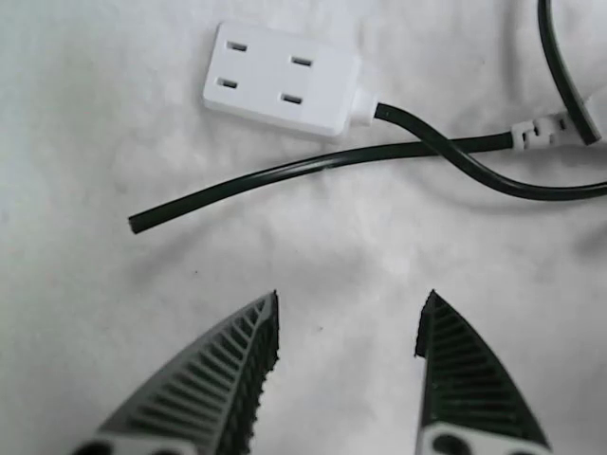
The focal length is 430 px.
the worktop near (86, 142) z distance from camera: 167 millimeters
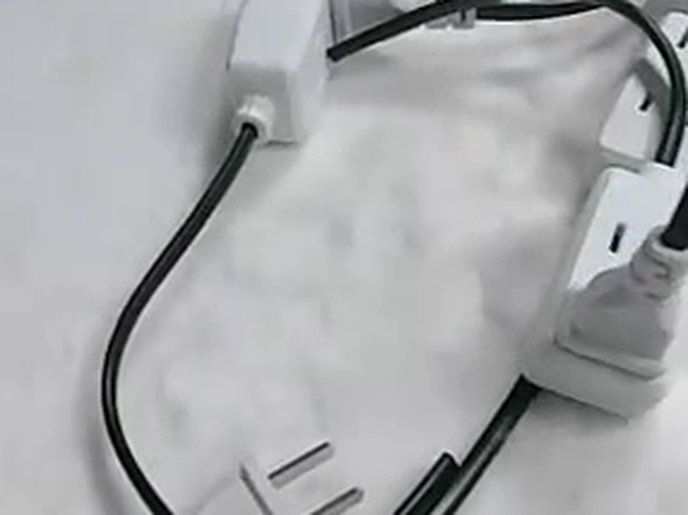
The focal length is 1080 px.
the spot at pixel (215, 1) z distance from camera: 337 millimeters
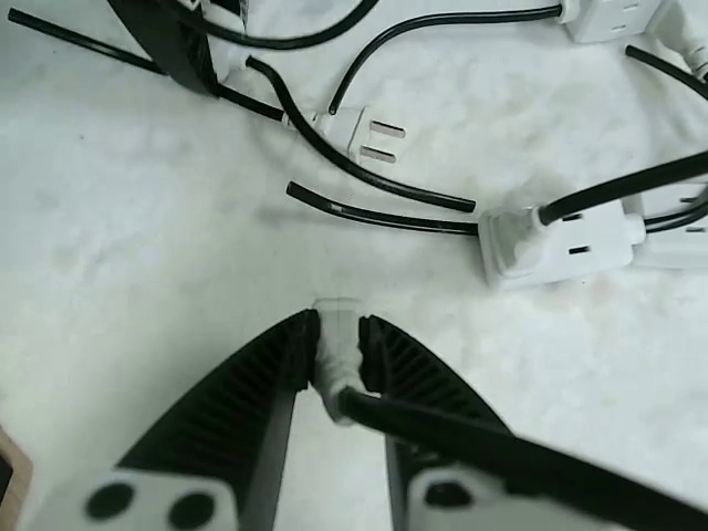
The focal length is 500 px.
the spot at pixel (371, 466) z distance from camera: 175 millimeters
